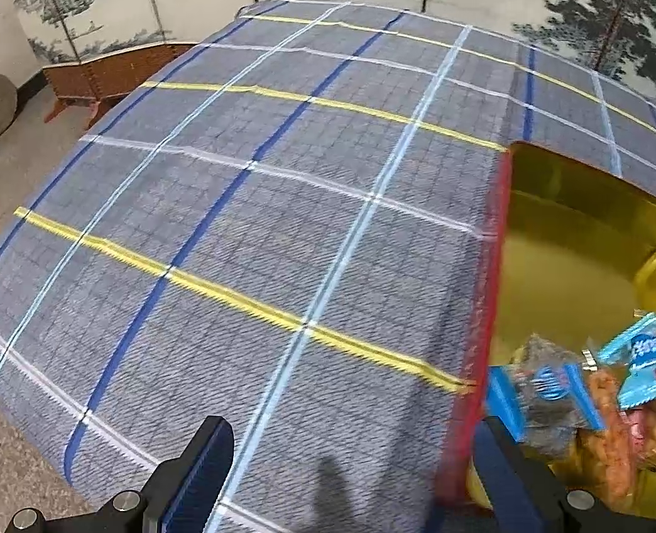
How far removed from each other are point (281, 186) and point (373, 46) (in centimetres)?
28.1

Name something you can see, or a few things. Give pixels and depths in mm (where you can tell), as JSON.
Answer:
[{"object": "tin", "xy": [505, 244]}, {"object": "blue packet", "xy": [639, 364], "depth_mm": 146}]

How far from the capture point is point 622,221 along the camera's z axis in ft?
0.812

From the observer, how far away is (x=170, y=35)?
1.245 m

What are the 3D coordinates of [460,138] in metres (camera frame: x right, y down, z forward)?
(0.115, -0.117, 0.319)

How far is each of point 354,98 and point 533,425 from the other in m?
0.324

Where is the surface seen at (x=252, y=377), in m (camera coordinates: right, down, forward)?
(-0.043, 0.061, 0.205)

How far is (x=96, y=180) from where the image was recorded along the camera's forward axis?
0.314 meters

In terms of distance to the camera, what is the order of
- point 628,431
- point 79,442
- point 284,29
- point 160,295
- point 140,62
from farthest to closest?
point 140,62, point 284,29, point 160,295, point 79,442, point 628,431

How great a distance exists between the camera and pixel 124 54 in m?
1.326

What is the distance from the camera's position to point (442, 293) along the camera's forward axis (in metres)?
0.230

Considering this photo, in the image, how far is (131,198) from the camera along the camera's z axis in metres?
0.294

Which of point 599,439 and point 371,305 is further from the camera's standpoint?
point 371,305

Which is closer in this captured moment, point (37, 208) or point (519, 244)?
point (519, 244)

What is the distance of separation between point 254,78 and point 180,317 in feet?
0.959

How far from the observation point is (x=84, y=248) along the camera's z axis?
268 mm

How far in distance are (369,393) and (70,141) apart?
1.994 meters

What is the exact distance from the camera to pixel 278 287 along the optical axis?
0.237m
